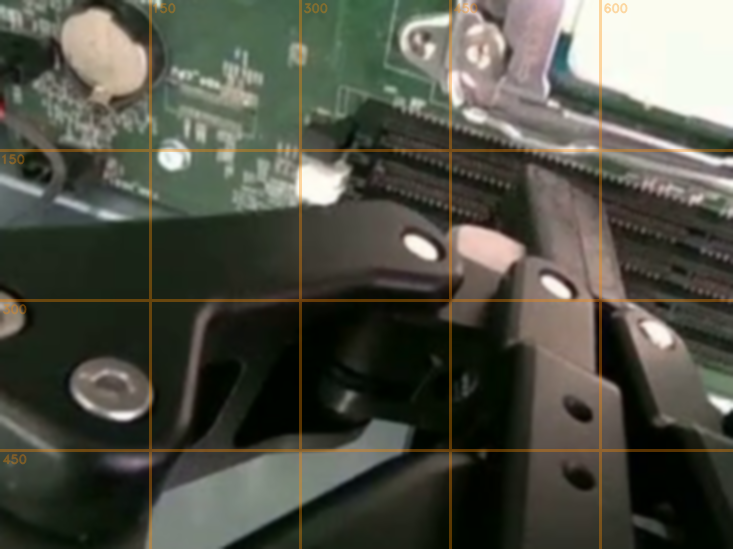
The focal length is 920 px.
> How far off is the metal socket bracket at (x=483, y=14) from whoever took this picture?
16.8 cm
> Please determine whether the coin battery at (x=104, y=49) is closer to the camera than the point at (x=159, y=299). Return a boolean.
false
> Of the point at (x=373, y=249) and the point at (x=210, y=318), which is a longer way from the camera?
the point at (x=373, y=249)
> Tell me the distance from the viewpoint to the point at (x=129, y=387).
7.5 cm
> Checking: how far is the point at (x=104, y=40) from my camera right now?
19.9 cm
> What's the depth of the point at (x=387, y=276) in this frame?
10.4 cm
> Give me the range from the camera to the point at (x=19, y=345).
7.5 cm
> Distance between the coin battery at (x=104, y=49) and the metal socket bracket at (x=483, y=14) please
8.3 cm
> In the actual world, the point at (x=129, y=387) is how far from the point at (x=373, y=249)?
4.0 cm
